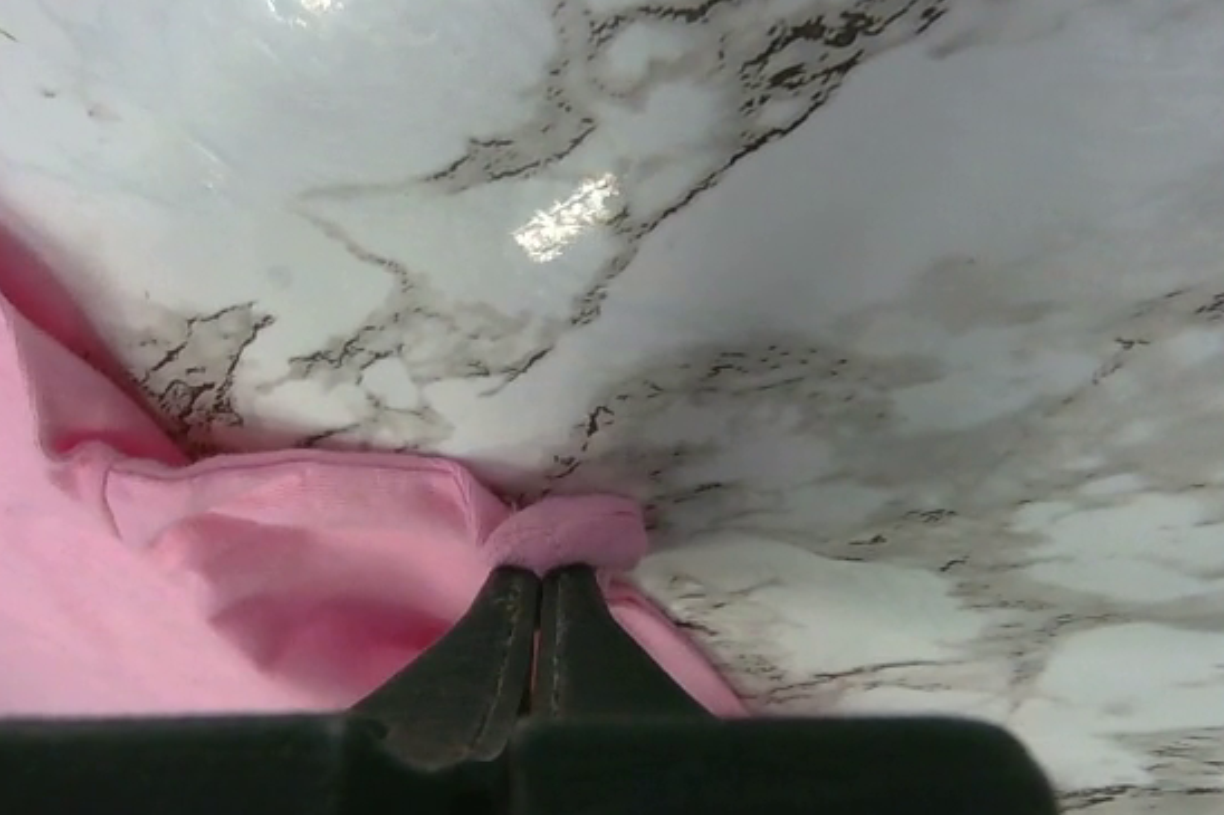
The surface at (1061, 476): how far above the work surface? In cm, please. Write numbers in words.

zero centimetres

